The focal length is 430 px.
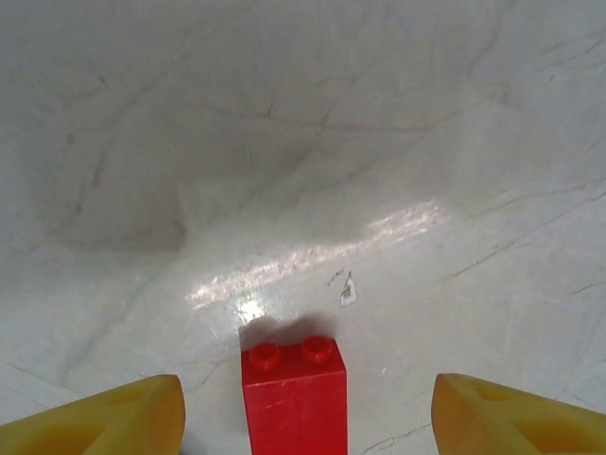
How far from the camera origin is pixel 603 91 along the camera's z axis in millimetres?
123

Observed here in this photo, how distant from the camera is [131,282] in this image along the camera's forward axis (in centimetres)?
12.2

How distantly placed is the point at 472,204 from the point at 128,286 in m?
0.106

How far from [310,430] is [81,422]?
8.2 centimetres

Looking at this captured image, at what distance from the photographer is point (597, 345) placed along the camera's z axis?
161 millimetres

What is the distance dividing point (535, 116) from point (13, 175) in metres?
0.143

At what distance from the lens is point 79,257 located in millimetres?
117

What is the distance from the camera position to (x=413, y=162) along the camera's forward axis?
122 mm

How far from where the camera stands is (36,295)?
0.119 meters

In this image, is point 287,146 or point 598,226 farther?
point 598,226

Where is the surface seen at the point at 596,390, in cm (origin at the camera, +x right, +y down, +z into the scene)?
(12.0, 6.7, 17.0)

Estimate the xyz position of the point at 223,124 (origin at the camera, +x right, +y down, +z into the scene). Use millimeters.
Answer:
(-21, -27, 111)

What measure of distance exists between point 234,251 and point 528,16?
0.102 metres

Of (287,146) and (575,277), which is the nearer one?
(287,146)

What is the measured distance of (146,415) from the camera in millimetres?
72

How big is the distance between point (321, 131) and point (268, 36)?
0.089ft

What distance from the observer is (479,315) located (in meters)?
0.146

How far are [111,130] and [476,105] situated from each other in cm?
9.8

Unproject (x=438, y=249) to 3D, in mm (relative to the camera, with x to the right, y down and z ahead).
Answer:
(43, 7, 134)

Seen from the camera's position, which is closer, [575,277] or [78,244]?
[78,244]

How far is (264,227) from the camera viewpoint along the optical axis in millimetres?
122
